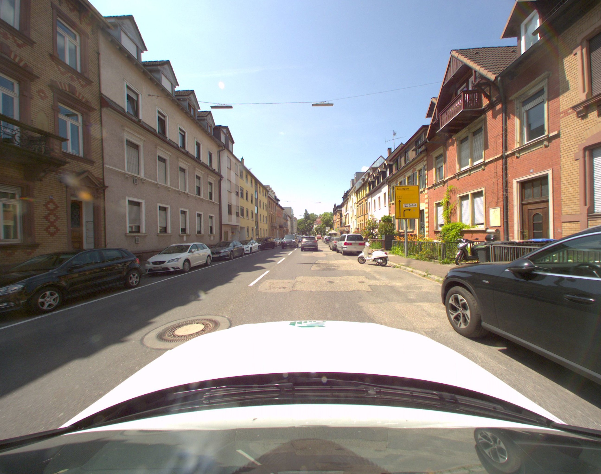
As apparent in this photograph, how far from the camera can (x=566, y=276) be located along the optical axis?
2.13 m

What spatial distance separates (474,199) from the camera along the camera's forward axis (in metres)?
12.2

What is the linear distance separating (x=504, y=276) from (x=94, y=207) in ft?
47.9

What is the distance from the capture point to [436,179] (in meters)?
16.1

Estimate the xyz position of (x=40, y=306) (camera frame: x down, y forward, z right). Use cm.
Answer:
(160, 512, -601)

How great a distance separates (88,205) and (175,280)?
618 cm

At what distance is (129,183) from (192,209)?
645 cm

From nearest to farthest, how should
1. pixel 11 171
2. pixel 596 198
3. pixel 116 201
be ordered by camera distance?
1. pixel 596 198
2. pixel 11 171
3. pixel 116 201

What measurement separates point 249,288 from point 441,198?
48.0ft

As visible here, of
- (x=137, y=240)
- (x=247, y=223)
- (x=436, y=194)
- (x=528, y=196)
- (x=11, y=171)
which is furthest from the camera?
(x=247, y=223)

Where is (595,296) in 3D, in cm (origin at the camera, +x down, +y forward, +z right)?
(48, 182, 235)

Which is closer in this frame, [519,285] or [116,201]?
[519,285]

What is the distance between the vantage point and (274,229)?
195 ft

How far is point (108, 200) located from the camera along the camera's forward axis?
11102 millimetres

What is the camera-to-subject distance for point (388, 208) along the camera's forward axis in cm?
2646

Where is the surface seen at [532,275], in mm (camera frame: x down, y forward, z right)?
(421, 2430, 2459)

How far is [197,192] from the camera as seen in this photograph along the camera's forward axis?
65.9 feet

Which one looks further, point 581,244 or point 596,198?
point 596,198

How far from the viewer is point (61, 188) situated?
9.08m

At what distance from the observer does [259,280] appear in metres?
8.08

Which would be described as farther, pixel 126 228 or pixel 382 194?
pixel 382 194

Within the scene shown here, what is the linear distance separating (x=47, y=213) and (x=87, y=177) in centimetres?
222

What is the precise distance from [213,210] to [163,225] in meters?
7.69
